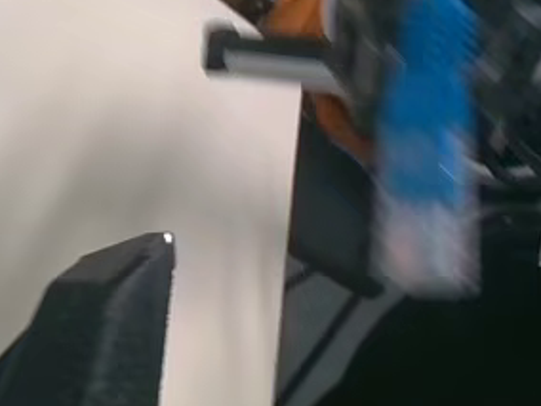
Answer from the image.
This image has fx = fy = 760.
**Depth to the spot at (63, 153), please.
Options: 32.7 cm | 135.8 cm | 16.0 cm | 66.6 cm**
32.7 cm

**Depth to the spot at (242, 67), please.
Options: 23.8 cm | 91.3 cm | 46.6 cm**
23.8 cm

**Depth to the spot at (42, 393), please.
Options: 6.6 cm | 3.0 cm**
6.6 cm

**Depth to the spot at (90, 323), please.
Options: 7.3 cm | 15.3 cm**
7.3 cm

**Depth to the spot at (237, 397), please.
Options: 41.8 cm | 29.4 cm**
29.4 cm

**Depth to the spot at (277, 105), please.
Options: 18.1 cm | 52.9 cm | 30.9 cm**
52.9 cm

